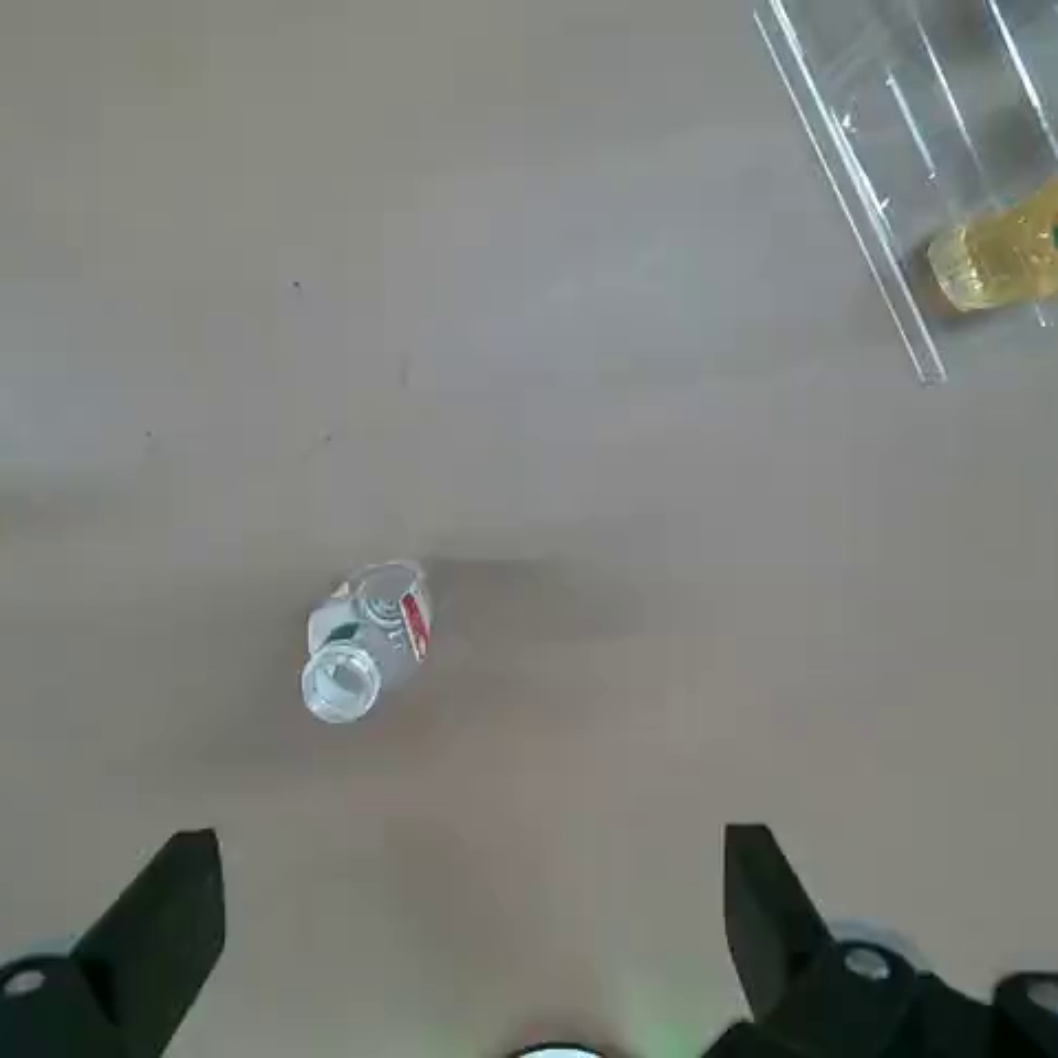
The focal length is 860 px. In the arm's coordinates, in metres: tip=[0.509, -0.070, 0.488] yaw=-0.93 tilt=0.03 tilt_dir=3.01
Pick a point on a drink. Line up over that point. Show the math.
Drink: at (358, 649)
Spot straight below the gripper: (530, 517)
Error right in the image ≈ -0.089 m
Error up in the image ≈ -0.046 m
Image right, in the arm's axes = (cos(yaw), sin(yaw)) = (cos(-0.93), sin(-0.93)) = (0.598, -0.802)
Image up, in the arm's axes = (-sin(yaw), cos(yaw)) = (0.802, 0.598)
Move = error right · image right + error up · image up = -0.089 · (0.598, -0.802) + (-0.046) · (0.802, 0.598) = (-0.090, 0.044) m
Goal = tip + move = (0.509, -0.070) + (-0.090, 0.044) = (0.419, -0.026) m
Length of the move = √((-0.090)² + 0.044²) = 0.100 m
Lined up before moving (within 0.02 m)? 0.100 ≥ 0.02, so no
